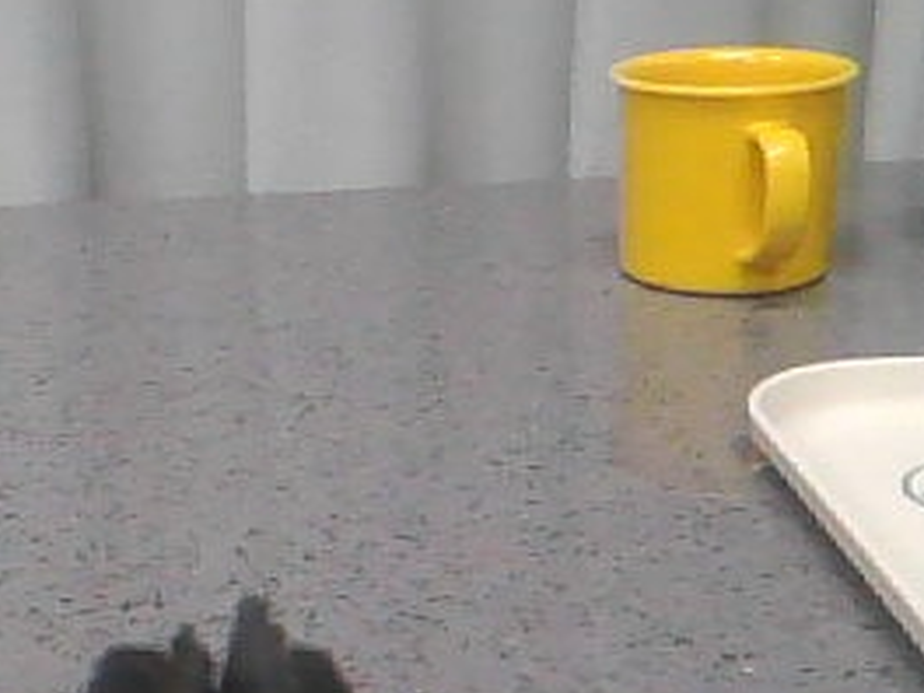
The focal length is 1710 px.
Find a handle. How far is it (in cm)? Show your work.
Location: (785, 162)
Edges: (770, 269), (782, 122)
Size in pixels = sqrt((782 - 770)**2 + (269 - 122)**2) = 147 px
Real size ~ 4.7 cm
Distance from the camera = focal length * real size / size in pixels = 1710 * 4.7 / 147 = 54.7 cm
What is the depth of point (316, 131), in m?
0.71
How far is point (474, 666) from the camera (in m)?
0.33
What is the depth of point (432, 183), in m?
0.72
